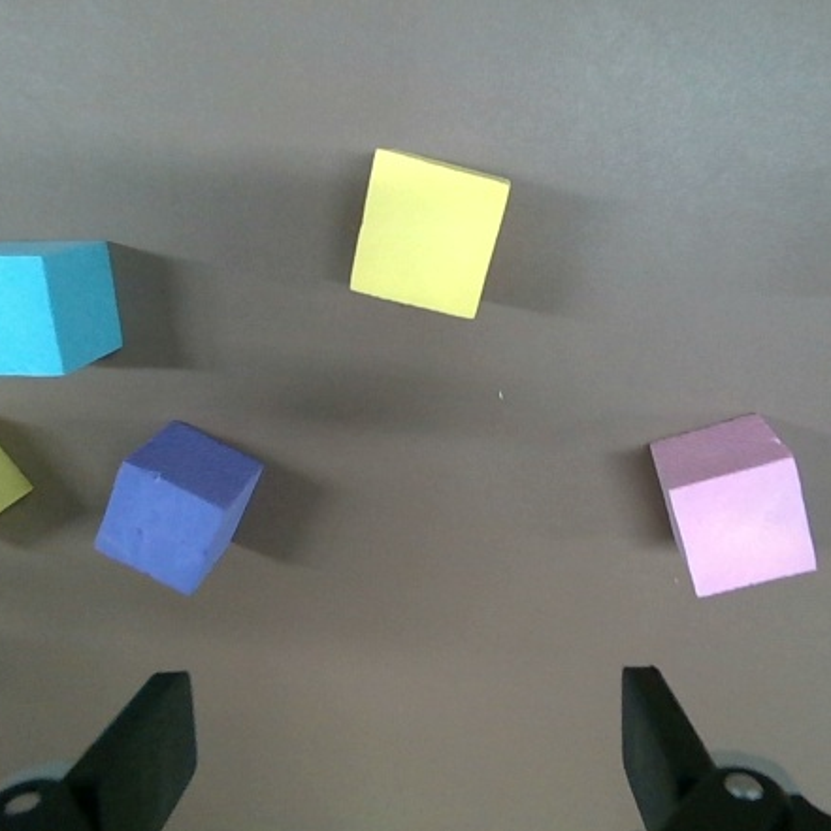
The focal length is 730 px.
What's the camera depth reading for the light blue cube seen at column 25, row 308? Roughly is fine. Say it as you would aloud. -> Thirty-four centimetres.
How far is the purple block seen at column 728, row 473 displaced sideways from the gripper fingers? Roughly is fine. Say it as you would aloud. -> Right by fourteen centimetres.
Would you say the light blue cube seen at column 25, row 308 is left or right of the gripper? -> Left.
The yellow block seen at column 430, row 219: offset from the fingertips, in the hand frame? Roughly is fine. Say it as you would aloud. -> Right by zero centimetres, up by twelve centimetres, forward by sixteen centimetres.
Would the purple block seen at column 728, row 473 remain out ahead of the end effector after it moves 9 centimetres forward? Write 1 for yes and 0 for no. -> 1
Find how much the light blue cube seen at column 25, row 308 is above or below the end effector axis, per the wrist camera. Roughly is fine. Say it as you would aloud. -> Up by nine centimetres.
